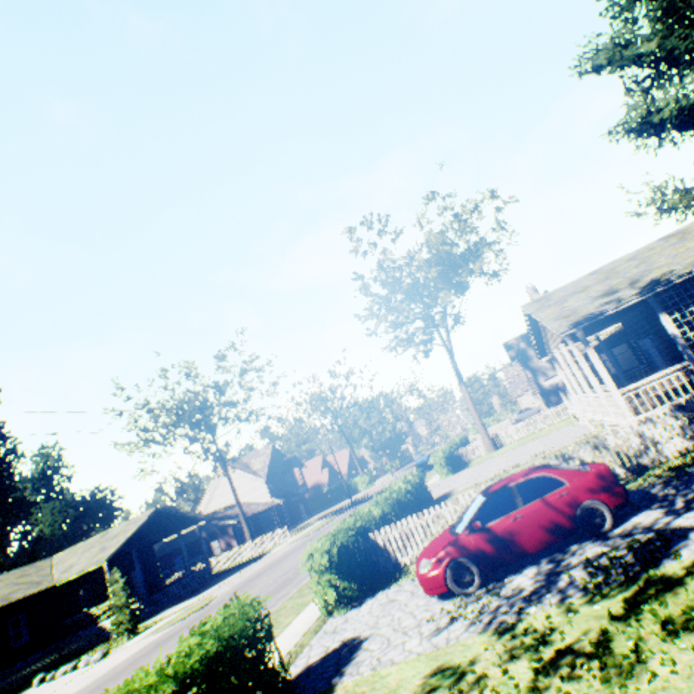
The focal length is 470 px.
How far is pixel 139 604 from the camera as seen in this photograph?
33696 millimetres

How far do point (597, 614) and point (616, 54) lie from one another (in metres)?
56.4

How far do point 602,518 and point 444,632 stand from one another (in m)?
4.06

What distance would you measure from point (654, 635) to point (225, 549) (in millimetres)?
54558

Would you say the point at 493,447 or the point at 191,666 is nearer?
the point at 191,666

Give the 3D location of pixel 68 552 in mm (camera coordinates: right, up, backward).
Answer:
(-21632, -15807, -39105)

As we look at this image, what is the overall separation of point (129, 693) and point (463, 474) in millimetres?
28981

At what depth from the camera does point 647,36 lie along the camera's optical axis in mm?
37029

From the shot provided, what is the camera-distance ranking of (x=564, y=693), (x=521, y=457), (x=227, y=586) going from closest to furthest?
(x=564, y=693), (x=521, y=457), (x=227, y=586)

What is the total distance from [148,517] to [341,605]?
90.1 ft

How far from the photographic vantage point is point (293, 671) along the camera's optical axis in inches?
421

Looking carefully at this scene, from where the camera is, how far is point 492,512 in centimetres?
1056

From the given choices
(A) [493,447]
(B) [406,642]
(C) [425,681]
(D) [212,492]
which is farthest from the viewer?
(D) [212,492]

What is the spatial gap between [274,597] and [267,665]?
12228 mm

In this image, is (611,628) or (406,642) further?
(406,642)

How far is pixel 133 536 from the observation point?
1406 inches

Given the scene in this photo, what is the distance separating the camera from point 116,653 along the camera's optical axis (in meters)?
24.7

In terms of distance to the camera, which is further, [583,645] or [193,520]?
[193,520]

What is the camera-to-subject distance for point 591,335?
2478 cm

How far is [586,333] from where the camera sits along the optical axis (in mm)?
22016

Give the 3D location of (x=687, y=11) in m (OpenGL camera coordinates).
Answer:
(30.18, 29.81, -38.72)

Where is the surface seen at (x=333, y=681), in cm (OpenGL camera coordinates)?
(-22, -604, -919)

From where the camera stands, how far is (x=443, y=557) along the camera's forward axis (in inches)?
413
